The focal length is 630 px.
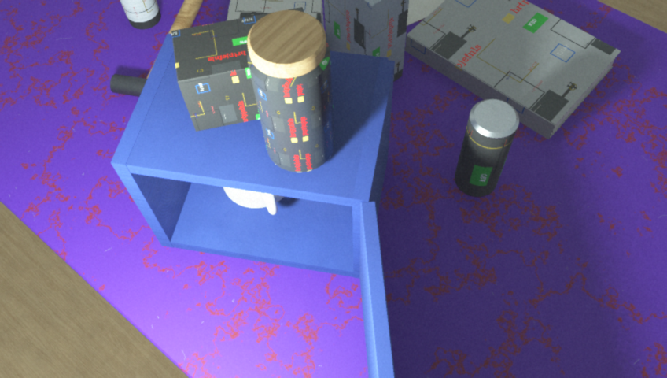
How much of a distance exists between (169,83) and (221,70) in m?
0.117

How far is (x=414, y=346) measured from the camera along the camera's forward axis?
27.20 inches

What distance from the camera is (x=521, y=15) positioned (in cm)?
89.6

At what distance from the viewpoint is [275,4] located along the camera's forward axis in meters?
0.864

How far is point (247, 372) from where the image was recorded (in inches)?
26.84

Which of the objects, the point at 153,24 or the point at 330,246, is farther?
the point at 153,24

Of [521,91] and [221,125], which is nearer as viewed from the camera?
[221,125]

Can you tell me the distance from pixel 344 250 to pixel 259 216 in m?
0.113

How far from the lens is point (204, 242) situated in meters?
0.747

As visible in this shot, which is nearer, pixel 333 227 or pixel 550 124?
pixel 333 227

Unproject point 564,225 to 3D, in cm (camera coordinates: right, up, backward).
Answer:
(27.9, -4.4, -76.0)

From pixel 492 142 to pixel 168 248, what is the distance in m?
0.399

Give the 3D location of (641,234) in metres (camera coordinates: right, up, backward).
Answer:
(0.367, -0.054, -0.751)

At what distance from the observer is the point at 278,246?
2.434ft

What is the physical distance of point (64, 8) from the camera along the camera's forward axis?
3.218ft

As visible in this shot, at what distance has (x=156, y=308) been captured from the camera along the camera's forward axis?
0.723m

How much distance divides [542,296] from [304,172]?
32.2 cm
